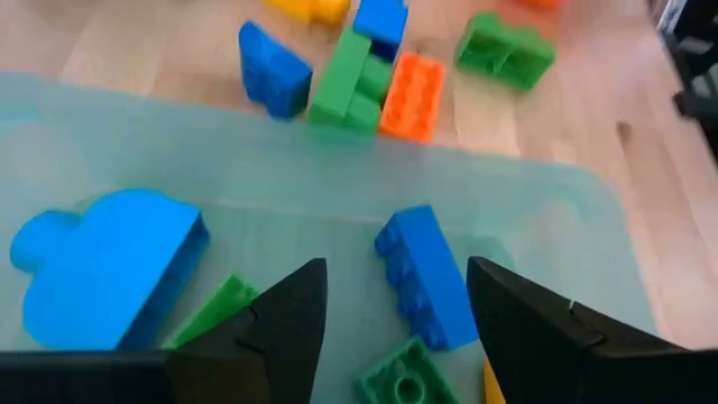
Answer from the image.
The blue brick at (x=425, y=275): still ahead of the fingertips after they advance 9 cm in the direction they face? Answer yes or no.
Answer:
no
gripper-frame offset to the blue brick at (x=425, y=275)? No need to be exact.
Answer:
right 0.02 m / down 0.03 m / forward 0.05 m
